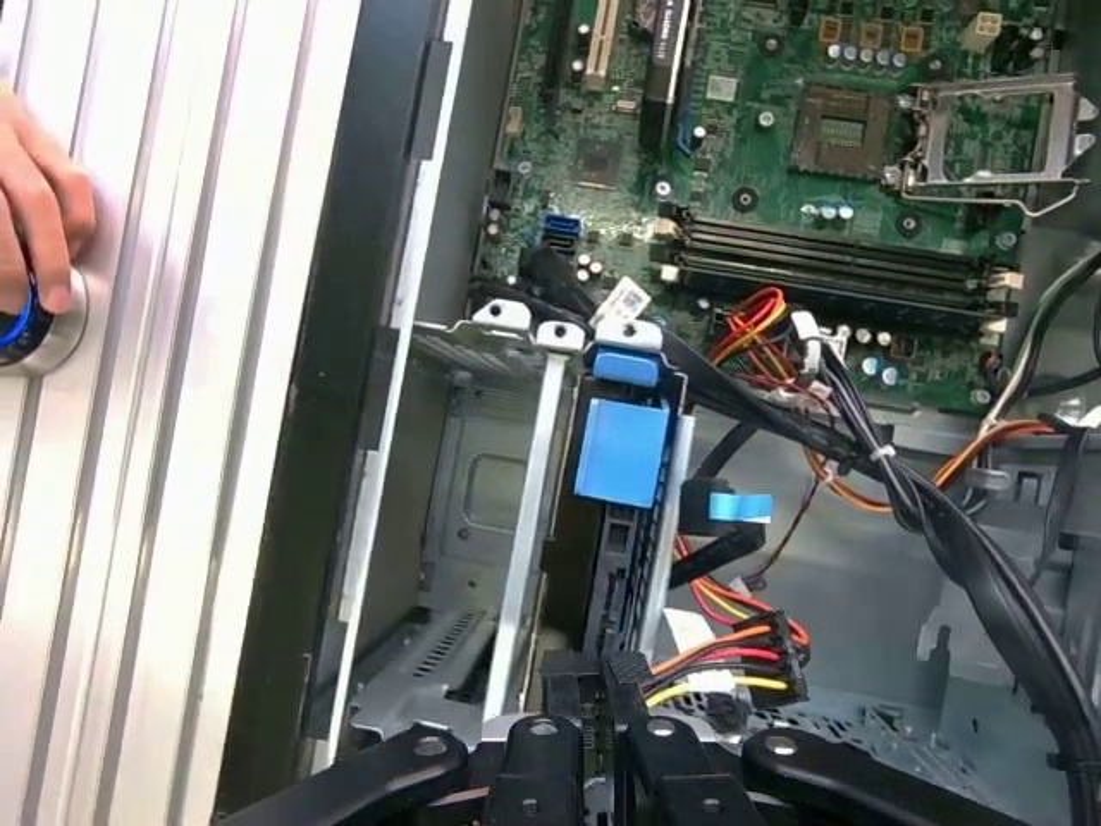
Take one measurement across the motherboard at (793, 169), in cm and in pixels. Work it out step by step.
Physical size ~ 24.4 cm
Opposite edges: (506, 113), (1028, 215)
Size in the image = sqrt((1028 - 506)**2 + (215 - 113)**2) = 532 px
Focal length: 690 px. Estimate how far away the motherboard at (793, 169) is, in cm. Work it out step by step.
Distance = focal length * physical size / size in the image = 690 * 24.4 / 532 = 31.6 cm
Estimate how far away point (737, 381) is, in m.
0.267
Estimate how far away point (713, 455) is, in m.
0.288
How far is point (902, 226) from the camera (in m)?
0.311
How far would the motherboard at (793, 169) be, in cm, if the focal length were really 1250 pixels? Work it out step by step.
Distance = focal length * physical size / size in the image = 1250 * 24.4 / 532 = 57.3 cm
